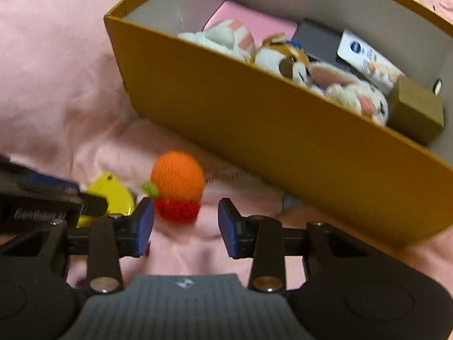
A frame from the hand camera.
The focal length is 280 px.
The 3D distance between the orange ball located at <178, 178> and the box located at <369, 176> comes to 132 mm.
The orange ball located at <178, 178> is roughly 40 mm across.
Depth comparison of the orange ball located at <178, 178> and the box located at <369, 176>: the farther is the orange ball.
